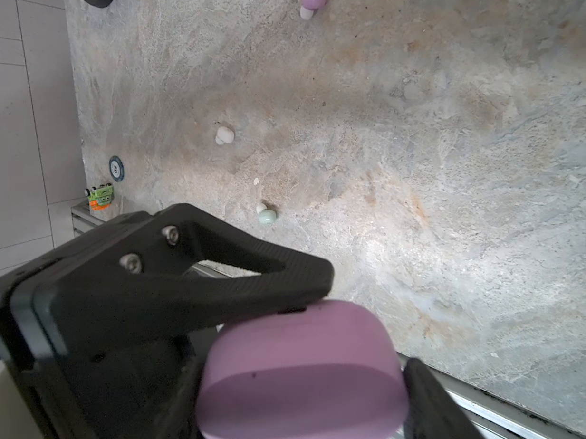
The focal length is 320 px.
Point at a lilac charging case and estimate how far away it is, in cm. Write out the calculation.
Position in the image: (303, 392)
Opposite edges: (196, 412), (399, 362)
Apparent size = √((399 - 196)² + (412 - 362)²) = 209 px
Actual size ≈ 5.6 cm
Depth = focal length × actual size / apparent size = 320 × 5.6 / 209 = 8.6 cm
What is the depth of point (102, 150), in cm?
55.2
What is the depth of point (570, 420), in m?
0.24
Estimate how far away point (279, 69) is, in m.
0.33
